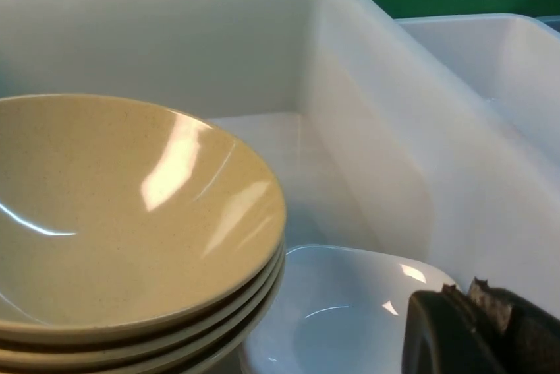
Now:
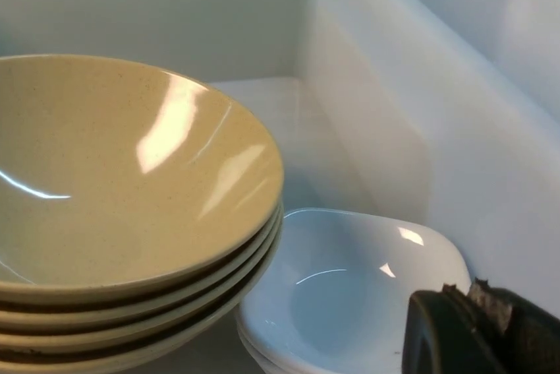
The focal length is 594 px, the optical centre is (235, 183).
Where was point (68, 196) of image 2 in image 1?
[73, 233]
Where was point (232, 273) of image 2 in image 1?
[235, 311]
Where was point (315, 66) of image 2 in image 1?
[317, 103]
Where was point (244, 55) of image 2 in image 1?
[247, 92]
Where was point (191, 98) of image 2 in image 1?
[195, 136]
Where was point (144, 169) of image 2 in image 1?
[149, 206]
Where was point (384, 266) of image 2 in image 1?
[386, 303]
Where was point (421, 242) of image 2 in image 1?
[423, 279]
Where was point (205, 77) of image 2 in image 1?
[208, 113]
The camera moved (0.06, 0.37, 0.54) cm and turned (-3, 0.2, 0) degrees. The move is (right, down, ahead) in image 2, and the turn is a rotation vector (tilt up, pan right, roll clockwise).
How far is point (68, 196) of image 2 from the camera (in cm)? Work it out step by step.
Match in image 1: (73, 233)
Lens distortion: small
With the camera's turn undone = (73, 233) rotated by (3, -0.2, 0) degrees = (71, 202)
Parallax in y = 202 - 196 = 6 px, too small to triangulate
Depth by eye ~ 39.0 cm
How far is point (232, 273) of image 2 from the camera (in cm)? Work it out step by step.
Match in image 1: (235, 311)
Lens distortion: small
With the camera's turn undone = (235, 311) rotated by (3, -0.2, 0) degrees = (233, 279)
Parallax in y = 279 - 273 = 6 px, too small to triangulate
Depth by eye ~ 27.9 cm
